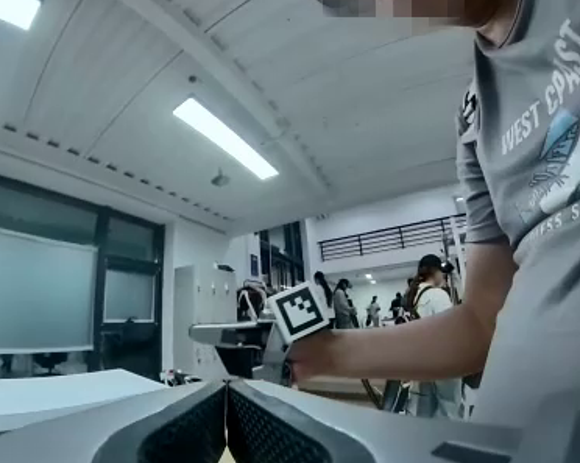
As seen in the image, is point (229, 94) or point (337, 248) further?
point (337, 248)

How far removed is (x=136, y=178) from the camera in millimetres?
2578

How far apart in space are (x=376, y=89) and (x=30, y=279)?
3.85m

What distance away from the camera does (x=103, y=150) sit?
197.0 centimetres

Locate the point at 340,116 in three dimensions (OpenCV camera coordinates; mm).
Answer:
(516, -1107, 2257)

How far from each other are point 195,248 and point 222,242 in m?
0.71

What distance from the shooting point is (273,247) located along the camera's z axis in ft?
16.82

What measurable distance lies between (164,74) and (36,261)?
231.0 cm

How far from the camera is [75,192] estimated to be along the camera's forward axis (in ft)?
6.66

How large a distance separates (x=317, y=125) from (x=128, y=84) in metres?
1.74

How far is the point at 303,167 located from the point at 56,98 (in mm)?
2504

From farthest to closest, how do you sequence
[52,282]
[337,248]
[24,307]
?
[337,248] > [52,282] > [24,307]

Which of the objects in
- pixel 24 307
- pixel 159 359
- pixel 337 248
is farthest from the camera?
pixel 337 248

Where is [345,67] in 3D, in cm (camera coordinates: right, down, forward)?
(48.5, -128.1, 174.6)

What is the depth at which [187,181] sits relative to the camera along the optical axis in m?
2.90

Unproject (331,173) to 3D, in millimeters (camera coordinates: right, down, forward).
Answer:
(563, -773, 3243)

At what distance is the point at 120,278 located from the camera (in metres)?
2.45

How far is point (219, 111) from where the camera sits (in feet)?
6.42

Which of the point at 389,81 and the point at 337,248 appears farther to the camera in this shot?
the point at 337,248

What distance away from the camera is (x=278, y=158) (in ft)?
9.11

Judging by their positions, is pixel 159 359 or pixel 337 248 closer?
pixel 159 359

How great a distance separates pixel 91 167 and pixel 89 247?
0.99 m

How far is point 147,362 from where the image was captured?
48.36 inches
